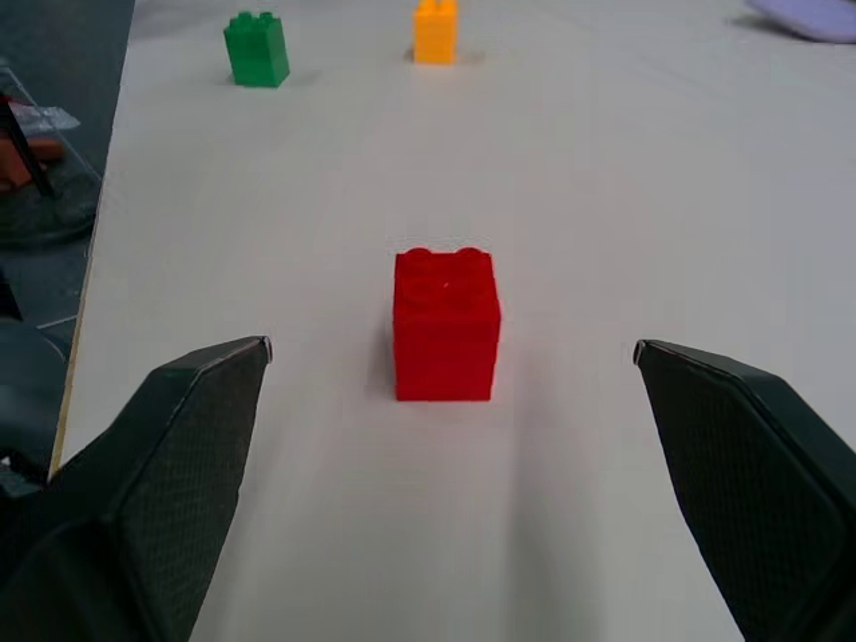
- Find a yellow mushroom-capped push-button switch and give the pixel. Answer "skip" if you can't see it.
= skip
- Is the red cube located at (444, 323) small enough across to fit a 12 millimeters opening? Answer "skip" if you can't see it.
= No.
